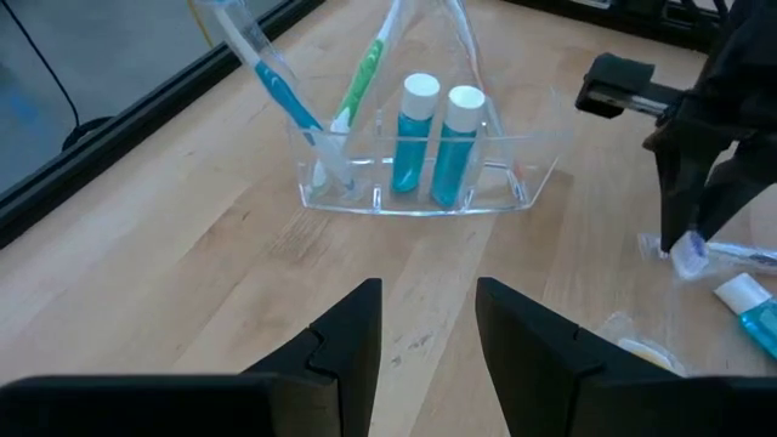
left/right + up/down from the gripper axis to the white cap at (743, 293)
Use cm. Move the gripper 22 centimeters to the right and 8 centimeters down.
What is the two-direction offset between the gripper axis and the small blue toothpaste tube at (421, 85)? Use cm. Right: 1 centimeter; up: 5 centimeters.
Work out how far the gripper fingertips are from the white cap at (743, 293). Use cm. Approx. 27 centimeters.
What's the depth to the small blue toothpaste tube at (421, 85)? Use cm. Approx. 25 centimeters.
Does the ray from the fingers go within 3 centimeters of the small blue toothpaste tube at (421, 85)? No.
